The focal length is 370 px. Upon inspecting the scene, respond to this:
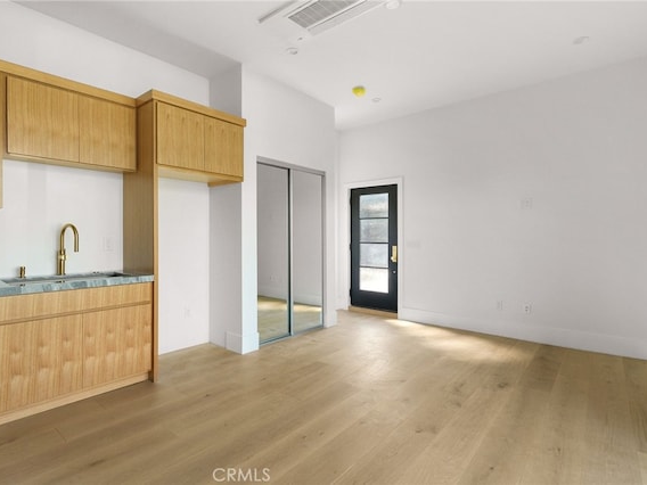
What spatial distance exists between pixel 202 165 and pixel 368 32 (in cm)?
198

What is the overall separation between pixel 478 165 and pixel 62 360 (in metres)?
4.97

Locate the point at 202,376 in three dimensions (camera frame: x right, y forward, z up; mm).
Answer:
(-1103, 3355, -1214)

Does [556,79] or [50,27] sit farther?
[556,79]

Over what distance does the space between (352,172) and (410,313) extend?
2.48 m

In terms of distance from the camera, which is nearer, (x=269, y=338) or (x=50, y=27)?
(x=50, y=27)

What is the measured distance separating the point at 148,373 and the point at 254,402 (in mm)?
1090

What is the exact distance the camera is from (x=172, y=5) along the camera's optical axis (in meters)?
2.95

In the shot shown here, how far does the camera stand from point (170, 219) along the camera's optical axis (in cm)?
394

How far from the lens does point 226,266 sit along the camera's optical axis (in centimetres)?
418

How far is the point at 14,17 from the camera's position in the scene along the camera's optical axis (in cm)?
291

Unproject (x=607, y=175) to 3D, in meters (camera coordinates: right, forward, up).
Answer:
(3.07, 4.10, 0.72)

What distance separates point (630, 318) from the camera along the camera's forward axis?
4.01 m

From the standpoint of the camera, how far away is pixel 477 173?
5.00 meters

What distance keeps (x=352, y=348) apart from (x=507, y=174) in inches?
115

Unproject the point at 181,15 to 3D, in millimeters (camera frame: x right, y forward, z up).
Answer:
(-1187, 3086, 1898)

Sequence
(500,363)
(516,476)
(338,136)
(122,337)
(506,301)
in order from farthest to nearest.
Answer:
1. (338,136)
2. (506,301)
3. (500,363)
4. (122,337)
5. (516,476)

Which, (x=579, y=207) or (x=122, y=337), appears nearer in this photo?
(x=122, y=337)

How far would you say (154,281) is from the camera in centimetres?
323

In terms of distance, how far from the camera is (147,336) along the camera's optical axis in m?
3.19

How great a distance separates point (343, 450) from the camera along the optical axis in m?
2.23

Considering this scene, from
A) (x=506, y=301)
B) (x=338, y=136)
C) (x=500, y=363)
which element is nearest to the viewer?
(x=500, y=363)

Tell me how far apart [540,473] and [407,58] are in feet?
12.1
